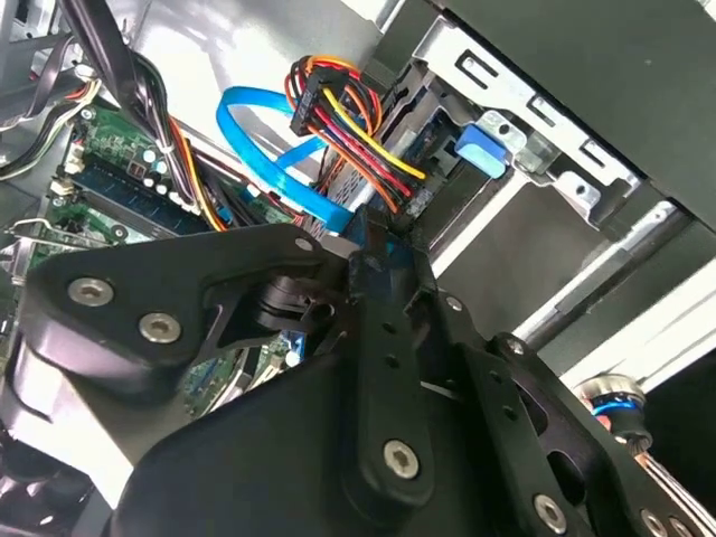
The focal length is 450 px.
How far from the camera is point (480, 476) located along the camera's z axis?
0.254 feet

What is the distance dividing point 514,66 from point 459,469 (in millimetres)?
100

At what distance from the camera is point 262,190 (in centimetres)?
25.9

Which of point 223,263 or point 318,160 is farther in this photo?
point 318,160

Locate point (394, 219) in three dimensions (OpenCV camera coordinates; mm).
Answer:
(13, -16, 156)

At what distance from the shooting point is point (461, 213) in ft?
0.528

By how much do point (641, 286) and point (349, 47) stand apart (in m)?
0.210

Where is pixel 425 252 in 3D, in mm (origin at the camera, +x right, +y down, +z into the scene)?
(23, -4, 151)

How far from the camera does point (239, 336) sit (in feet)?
0.339

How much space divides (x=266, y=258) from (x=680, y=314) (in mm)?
411

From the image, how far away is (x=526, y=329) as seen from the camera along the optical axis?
0.558 ft

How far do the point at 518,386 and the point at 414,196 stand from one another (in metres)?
0.072

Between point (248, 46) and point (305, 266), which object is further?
point (248, 46)

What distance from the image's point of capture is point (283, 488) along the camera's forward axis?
61 millimetres

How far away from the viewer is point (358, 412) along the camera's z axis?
0.229 ft

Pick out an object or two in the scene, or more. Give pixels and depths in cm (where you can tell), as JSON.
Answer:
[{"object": "blue data cable", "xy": [264, 157]}, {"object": "caddy", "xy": [375, 239], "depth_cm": 13.8}]

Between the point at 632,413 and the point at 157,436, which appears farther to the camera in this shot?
the point at 632,413

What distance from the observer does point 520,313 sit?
178mm
